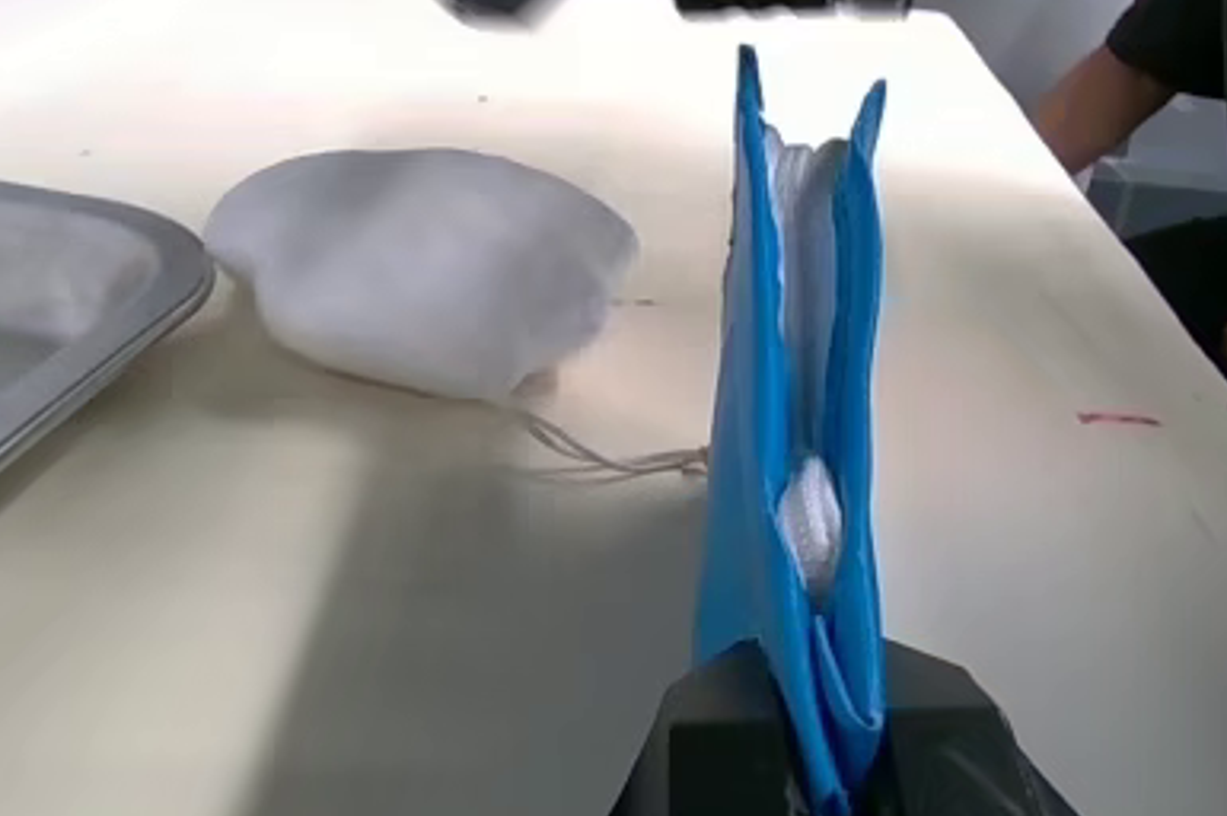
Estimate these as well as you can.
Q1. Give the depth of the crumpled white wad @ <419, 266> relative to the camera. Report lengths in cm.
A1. 26.8

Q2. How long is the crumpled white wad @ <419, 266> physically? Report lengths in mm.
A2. 92

